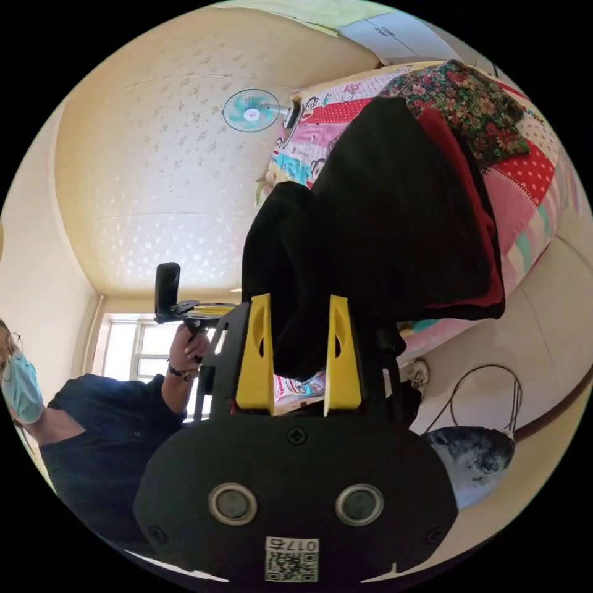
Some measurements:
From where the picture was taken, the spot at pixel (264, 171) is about 142.1 centimetres away.
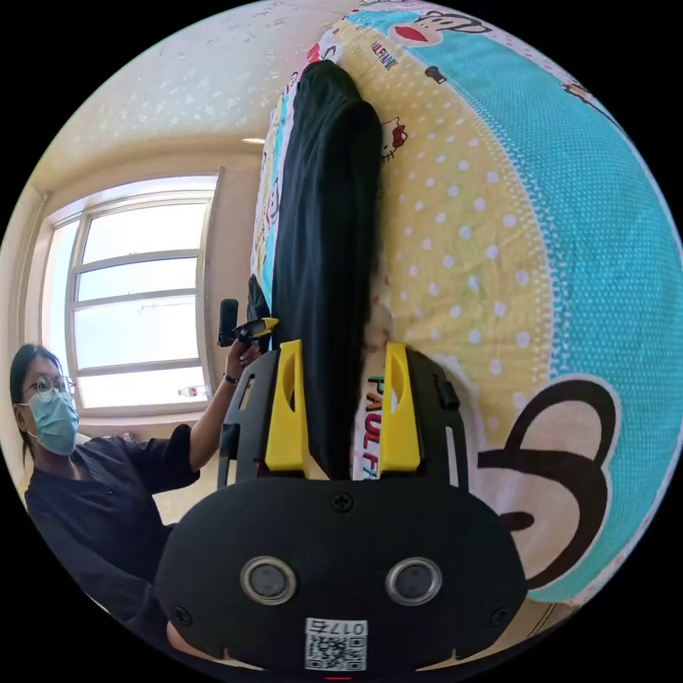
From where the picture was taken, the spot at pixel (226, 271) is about 119.4 centimetres away.
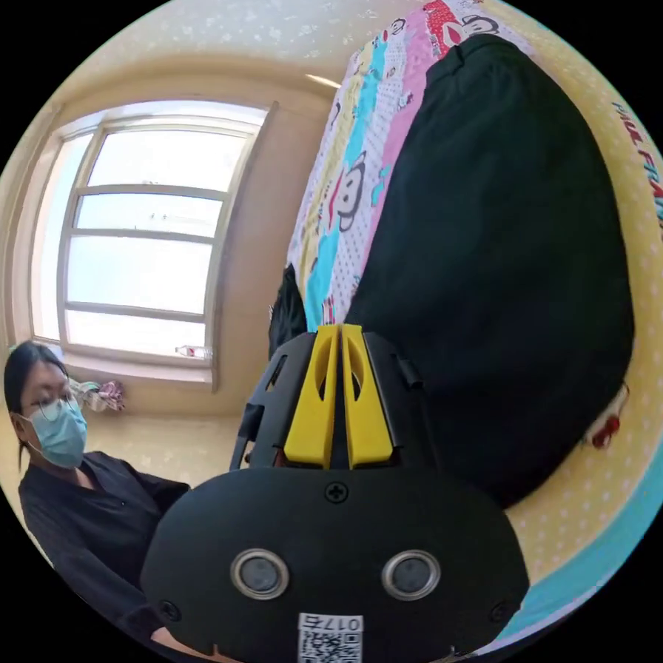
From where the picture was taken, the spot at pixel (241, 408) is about 148.6 centimetres away.
